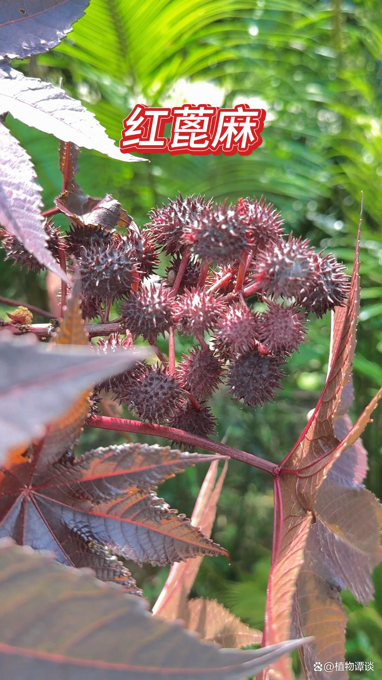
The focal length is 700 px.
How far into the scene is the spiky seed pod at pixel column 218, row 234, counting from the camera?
25.5 cm
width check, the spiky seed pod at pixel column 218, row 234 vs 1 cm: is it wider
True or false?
true
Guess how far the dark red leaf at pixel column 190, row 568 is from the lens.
32.9 cm
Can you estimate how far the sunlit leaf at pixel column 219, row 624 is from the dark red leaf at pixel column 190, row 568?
3.6 cm
